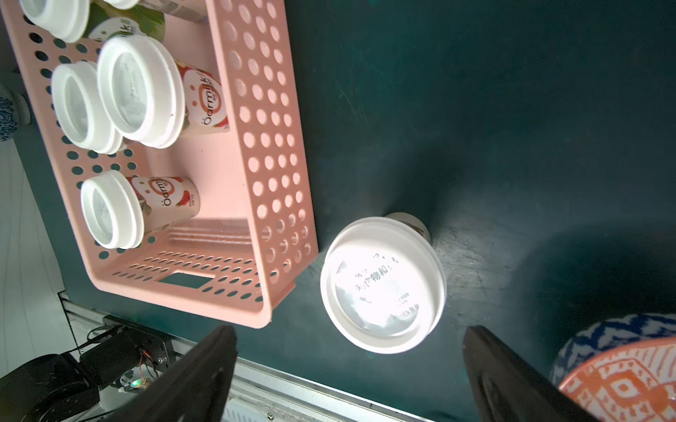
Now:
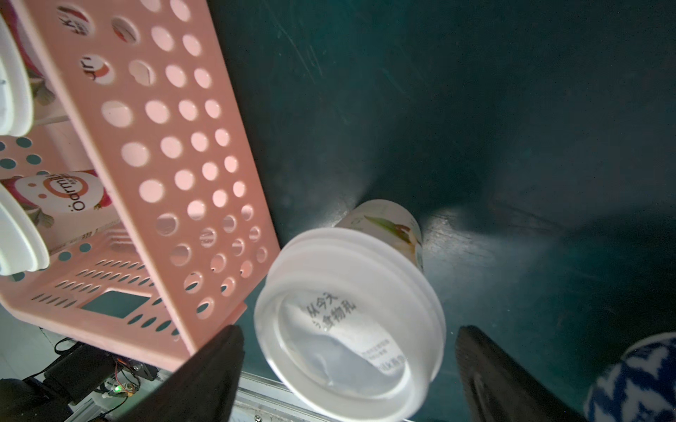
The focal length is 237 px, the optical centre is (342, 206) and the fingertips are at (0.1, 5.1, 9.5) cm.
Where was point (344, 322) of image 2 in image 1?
[379, 282]
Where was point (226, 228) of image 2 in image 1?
[289, 222]
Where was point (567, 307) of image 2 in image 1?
[541, 304]
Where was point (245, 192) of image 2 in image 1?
[301, 199]
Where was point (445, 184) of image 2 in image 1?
[449, 203]
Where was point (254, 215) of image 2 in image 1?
[305, 217]
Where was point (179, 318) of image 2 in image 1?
[264, 275]
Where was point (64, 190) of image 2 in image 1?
[160, 189]
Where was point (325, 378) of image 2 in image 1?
[362, 324]
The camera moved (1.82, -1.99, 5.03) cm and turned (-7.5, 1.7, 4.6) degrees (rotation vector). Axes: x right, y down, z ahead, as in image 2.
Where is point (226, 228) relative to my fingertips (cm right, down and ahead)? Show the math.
In image 1: (289, 222)
Lens distortion: small
Corrected for the turn = (289, 222) rotated by (7.5, -1.7, -4.6) degrees = (282, 195)
Disparity in x = 282 − 226 = 56 px
Pixels from centre = 282 − 342 = -60 px
Depth = (focal length × move right − pixels from centre × move ahead) ÷ disparity = (237 × 1.82 − (-60) × 5.03) ÷ 56 = (431.34 − (-301.8)) ÷ 56 = 733.14 ÷ 56 = 13.1 cm
Right of the camera = (x − centre x) × depth ÷ focal length = (226 − 342) × 13.1 ÷ 237 = -6.4 cm
Down from the camera = (y − centre y) × depth ÷ focal length = (228 − 206) × 13.1 ÷ 237 = 1.2 cm
Offset = (right, down, depth) − fingertips = (-6.4, 1.2, 13.1) − (0.1, 5.1, 9.5) = (-6.5, -3.9, 3.6) cm
Would closing now pinch that exact spot? no
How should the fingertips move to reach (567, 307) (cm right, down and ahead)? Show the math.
In image 1: (541, 304)
Lens distortion: small
Corrected for the turn = (541, 304) rotated by (7.5, -1.7, -4.6) degrees = (527, 253)
Disparity in y = 253 − 307 = -54 px
Pixels from centre = 253 − 206 = 47 px
Depth = (focal length × move down − pixels from centre × move ahead) ÷ disparity = (237 × (-1.99) − 47 × 5.03) ÷ (-54) = (-471.63 − 236.41) ÷ (-54) = -708.04 ÷ (-54) = 13.1 cm
Right of the camera ≈ 12.4 cm
Down from the camera ≈ 5.2 cm
Offset = (right, down, depth) − fingertips = (12.4, 5.2, 13.1) − (0.1, 5.1, 9.5) = (12.3, 0.1, 3.6) cm
Would closing now pinch that exact spot? no
